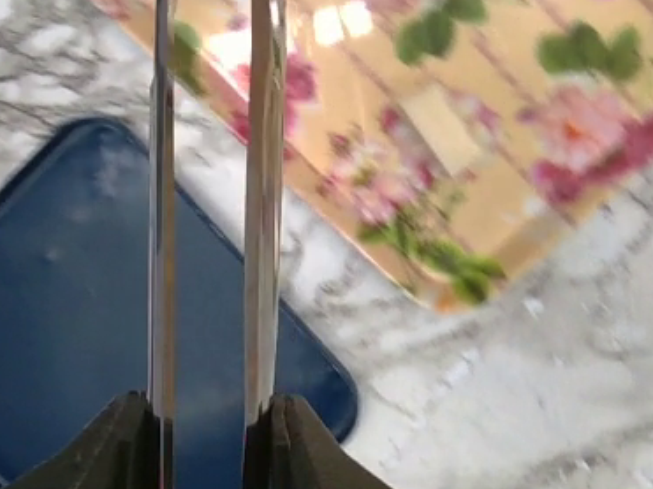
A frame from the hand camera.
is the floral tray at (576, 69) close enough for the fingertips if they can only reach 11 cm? no
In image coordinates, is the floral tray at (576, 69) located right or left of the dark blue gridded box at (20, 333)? right
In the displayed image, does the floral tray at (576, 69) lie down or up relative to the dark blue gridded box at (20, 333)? up
